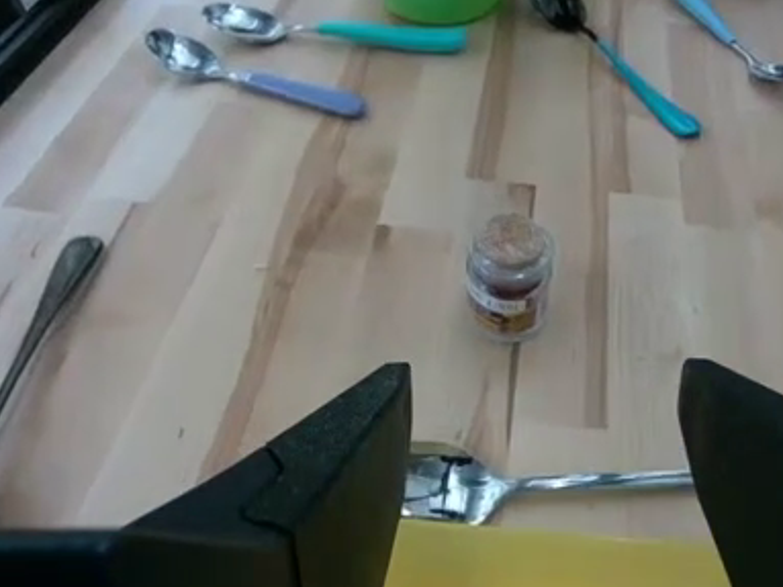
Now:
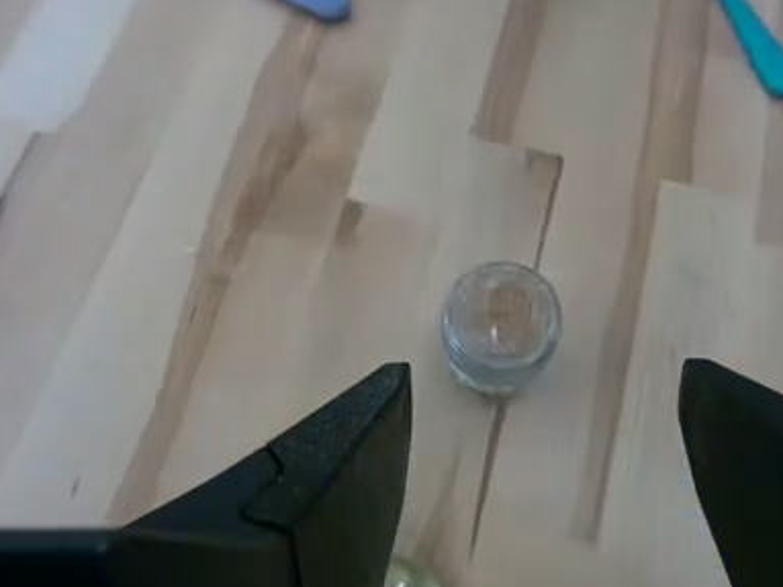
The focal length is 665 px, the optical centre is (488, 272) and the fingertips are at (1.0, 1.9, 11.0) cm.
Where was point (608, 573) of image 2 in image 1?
[615, 446]
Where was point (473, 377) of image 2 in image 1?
[491, 329]
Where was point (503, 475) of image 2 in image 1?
[525, 388]
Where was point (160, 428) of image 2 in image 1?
[247, 387]
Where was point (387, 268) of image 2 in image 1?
[414, 265]
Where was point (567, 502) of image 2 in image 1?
[576, 401]
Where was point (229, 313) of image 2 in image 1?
[296, 305]
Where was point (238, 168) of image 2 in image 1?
[292, 213]
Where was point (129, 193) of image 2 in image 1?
[210, 235]
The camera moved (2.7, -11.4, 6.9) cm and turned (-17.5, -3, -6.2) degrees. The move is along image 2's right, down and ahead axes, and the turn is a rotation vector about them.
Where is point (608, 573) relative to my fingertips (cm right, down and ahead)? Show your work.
Same point in image 1: (615, 446)
Lens distortion: small
With the camera's turn undone = (615, 446) rotated by (17.5, 3, 6.2) degrees = (638, 254)
Shift in y = 254 - 573 = -319 px
Pixels from centre = 254 - 272 = -18 px
Depth = (focal length * move down - pixels from centre * move ahead) / shift = (665 * (-11.4) - (-18) * 6.9) / (-319) = (-7581 - (-124.2)) / (-319) = -7456.8 / (-319) = 23.4 cm
Right of the camera = (x - centre x) * depth / focal length = (608 - 488) * 23.4 / 665 = 4.2 cm
Down from the camera = (y - centre y) * depth / focal length = (573 - 272) * 23.4 / 665 = 10.6 cm
From the fingertips = (right, down, depth) - fingertips = (4.2, 10.6, 23.4) - (1.0, 1.9, 11.0) = (3.2, 8.7, 12.4) cm
If I closed now, would that point be between the fingertips? no
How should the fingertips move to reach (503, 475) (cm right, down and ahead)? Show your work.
Same point in image 1: (525, 388)
Lens distortion: small
With the camera's turn undone = (525, 388) rotated by (17.5, 3, 6.2) degrees = (558, 189)
Shift in y = 189 - 475 = -286 px
Pixels from centre = 189 - 272 = -83 px
Depth = (focal length * move down - pixels from centre * move ahead) / shift = (665 * (-11.4) - (-83) * 6.9) / (-286) = (-7581 - (-572.7)) / (-286) = -7008.3 / (-286) = 24.5 cm
Right of the camera = (x - centre x) * depth / focal length = (503 - 488) * 24.5 / 665 = 0.6 cm
Down from the camera = (y - centre y) * depth / focal length = (475 - 272) * 24.5 / 665 = 7.5 cm
From the fingertips = (right, down, depth) - fingertips = (0.6, 7.5, 24.5) - (1.0, 1.9, 11.0) = (-0.4, 5.6, 13.5) cm
If I closed now, would that point be between the fingertips? no
